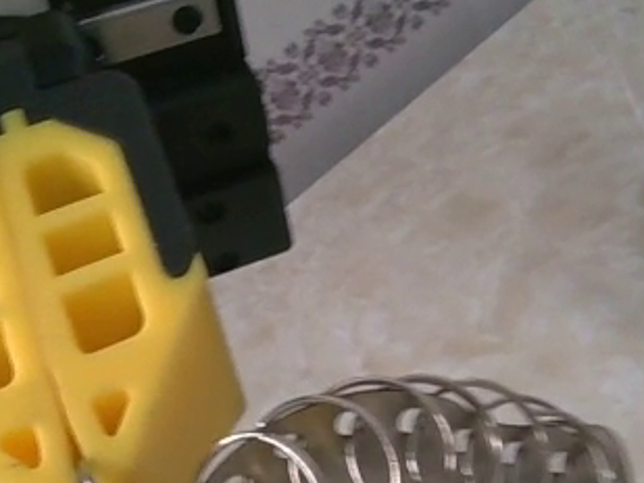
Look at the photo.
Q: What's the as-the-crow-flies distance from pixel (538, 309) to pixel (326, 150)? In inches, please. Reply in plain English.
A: The vector from pixel (538, 309) to pixel (326, 150) has a length of 15.9in.
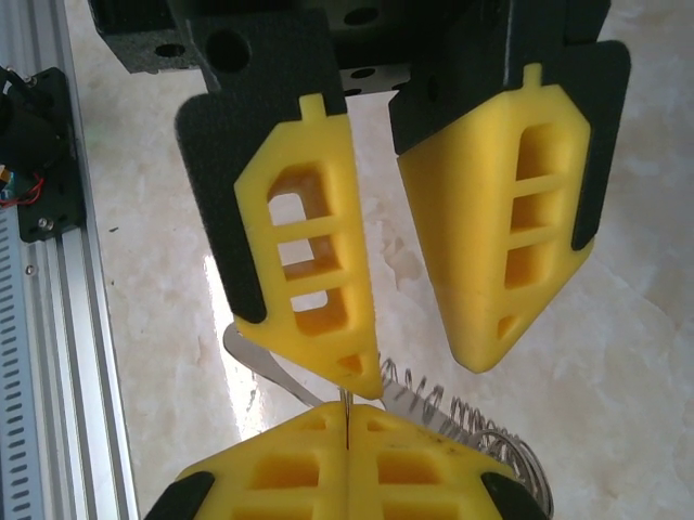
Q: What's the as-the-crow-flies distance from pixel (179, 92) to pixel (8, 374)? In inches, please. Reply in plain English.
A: The vector from pixel (179, 92) to pixel (8, 374) has a length of 12.9in.
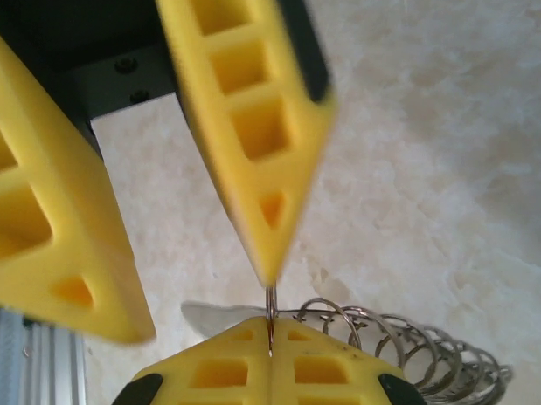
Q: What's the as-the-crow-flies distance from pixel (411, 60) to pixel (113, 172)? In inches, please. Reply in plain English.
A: The vector from pixel (411, 60) to pixel (113, 172) has a length of 17.8in.
